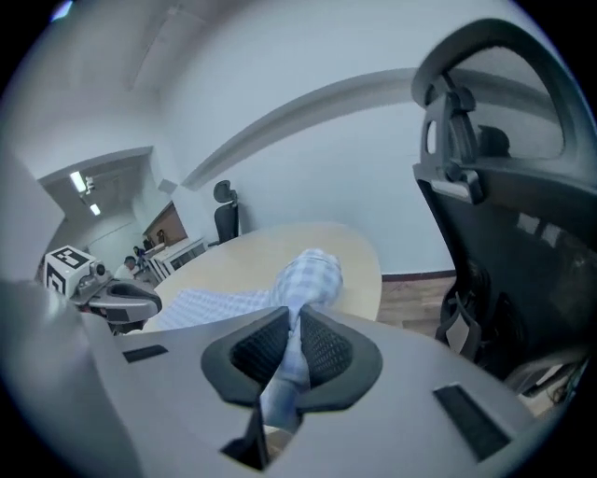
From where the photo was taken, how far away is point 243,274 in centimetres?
43.2

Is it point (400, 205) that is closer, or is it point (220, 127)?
point (400, 205)

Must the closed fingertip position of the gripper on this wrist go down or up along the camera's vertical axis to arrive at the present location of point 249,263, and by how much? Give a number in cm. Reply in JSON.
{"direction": "down", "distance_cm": 4.7}

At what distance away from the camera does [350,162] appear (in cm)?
84.5

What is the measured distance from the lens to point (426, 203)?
2.416ft

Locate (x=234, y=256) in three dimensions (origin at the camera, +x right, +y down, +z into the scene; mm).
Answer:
(-284, 91, 619)

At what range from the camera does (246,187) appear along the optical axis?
4.110 feet

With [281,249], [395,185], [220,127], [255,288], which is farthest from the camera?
[220,127]

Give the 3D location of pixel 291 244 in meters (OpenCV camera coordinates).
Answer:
(-0.019, 0.030, 0.563)

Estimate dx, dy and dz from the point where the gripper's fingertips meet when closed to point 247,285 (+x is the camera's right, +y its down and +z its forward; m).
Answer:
(-0.128, 0.082, 0.264)

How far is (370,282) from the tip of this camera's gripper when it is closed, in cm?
22.5

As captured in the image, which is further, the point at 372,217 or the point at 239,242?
the point at 372,217

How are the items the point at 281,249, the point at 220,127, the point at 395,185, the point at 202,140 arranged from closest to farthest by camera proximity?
the point at 281,249
the point at 395,185
the point at 220,127
the point at 202,140

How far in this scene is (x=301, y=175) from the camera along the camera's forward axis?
1.011 m

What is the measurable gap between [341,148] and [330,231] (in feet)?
2.099

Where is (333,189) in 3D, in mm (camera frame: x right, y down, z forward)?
(267, -334, 967)

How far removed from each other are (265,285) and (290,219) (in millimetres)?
904

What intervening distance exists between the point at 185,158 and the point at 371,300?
2009 millimetres

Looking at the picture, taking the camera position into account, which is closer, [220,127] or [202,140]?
[220,127]

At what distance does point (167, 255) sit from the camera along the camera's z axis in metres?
1.205

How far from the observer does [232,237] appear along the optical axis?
126.5 cm

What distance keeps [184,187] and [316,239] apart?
6.330 ft

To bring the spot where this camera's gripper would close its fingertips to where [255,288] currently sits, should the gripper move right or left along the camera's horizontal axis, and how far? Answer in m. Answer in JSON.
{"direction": "left", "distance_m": 0.100}

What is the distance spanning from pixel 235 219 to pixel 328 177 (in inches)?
37.66

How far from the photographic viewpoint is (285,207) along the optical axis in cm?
118.2

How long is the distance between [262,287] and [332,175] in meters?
0.873

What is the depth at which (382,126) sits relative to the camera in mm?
662
